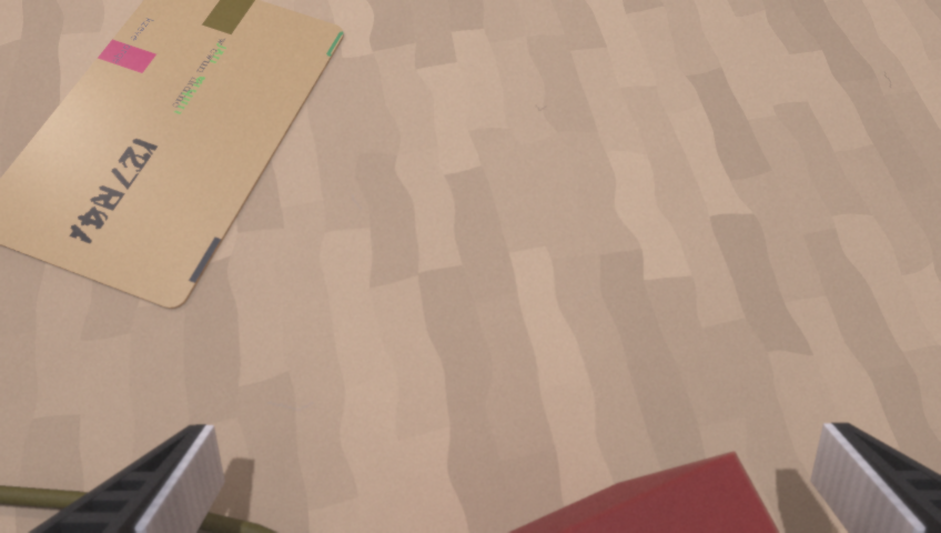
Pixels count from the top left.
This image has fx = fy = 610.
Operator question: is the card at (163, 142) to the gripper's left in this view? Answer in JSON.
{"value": true}
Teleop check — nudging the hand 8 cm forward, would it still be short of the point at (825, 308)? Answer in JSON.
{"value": false}
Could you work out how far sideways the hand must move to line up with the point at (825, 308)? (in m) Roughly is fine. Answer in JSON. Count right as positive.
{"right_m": 0.07}
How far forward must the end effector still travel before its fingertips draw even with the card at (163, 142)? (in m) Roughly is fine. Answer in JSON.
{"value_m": 0.06}
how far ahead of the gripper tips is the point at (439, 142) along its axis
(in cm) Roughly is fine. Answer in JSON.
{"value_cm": 7}
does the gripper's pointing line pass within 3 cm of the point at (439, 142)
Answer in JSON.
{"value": false}
